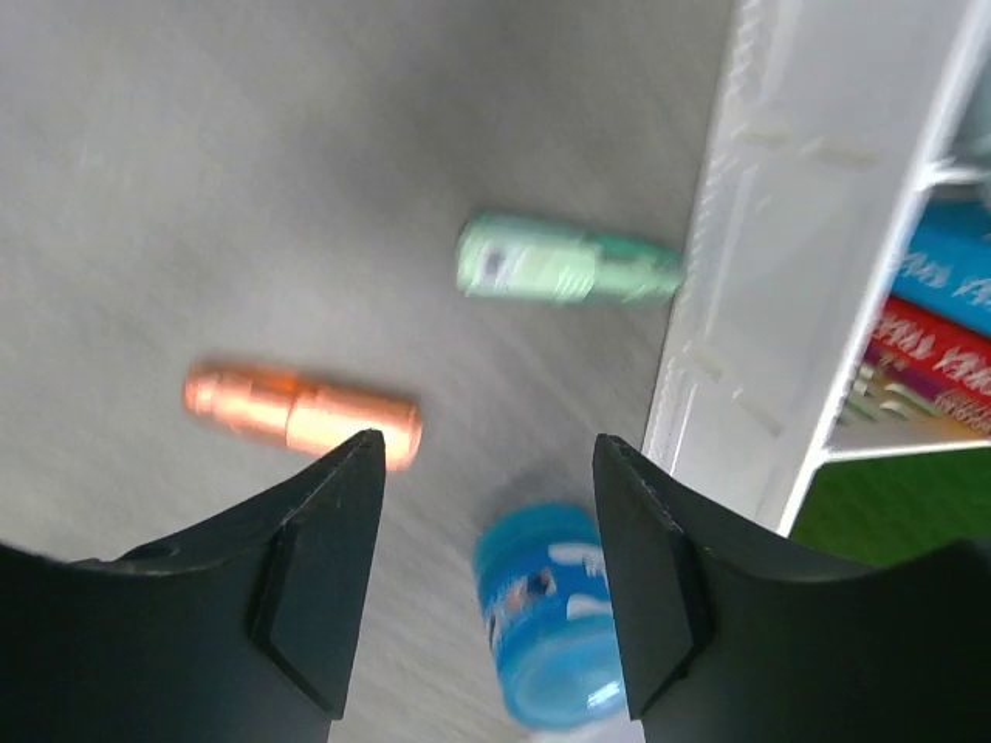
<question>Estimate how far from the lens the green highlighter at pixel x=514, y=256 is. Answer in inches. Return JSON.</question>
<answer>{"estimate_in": 8.1}</answer>
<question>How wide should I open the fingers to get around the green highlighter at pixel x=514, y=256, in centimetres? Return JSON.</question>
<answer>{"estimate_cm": 2.7}</answer>
